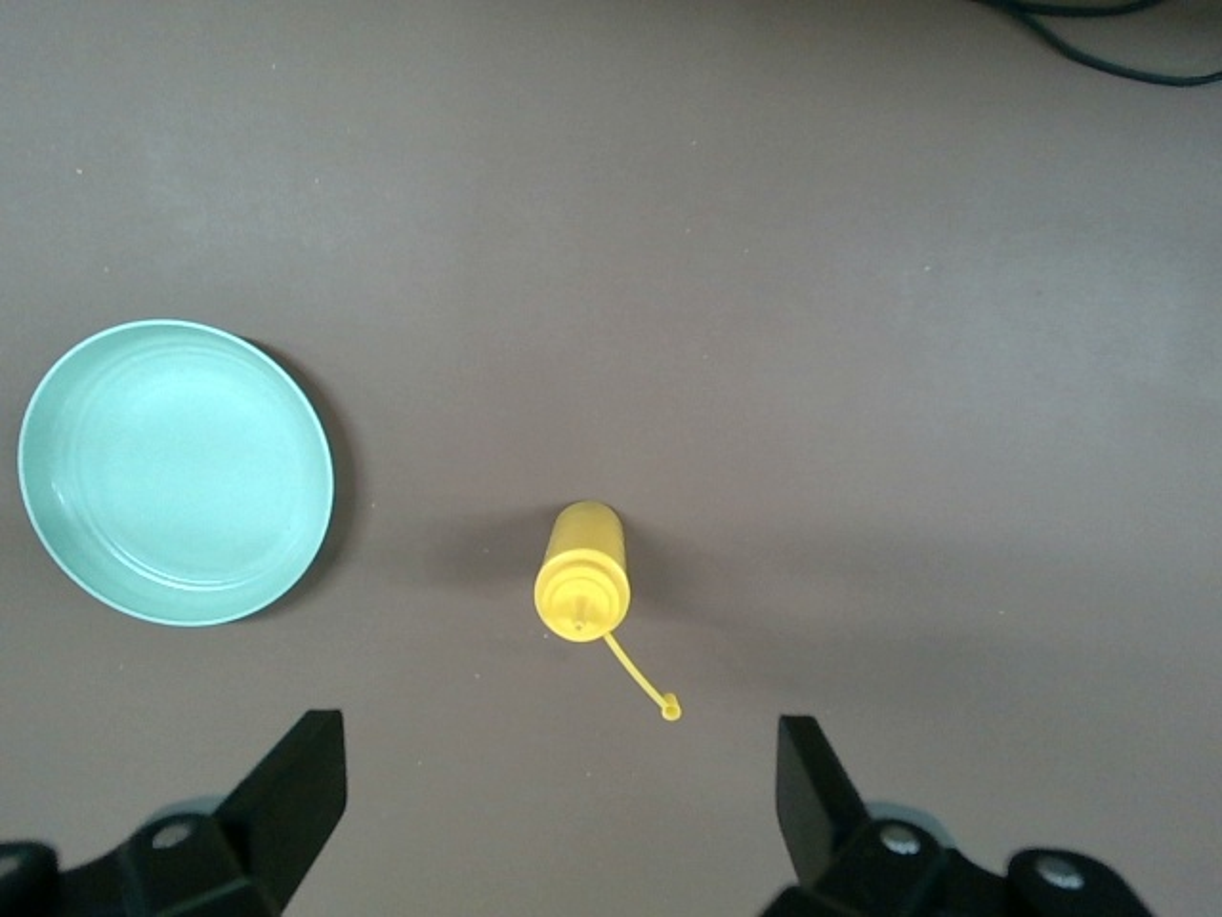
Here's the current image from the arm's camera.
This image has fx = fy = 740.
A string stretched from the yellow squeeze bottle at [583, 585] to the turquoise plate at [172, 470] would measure 312 millimeters.
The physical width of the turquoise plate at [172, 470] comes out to 197 millimeters.
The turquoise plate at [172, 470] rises 24 millimeters from the table.
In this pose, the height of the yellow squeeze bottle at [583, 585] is 150 millimeters.
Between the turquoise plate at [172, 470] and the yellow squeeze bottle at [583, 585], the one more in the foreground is the yellow squeeze bottle.
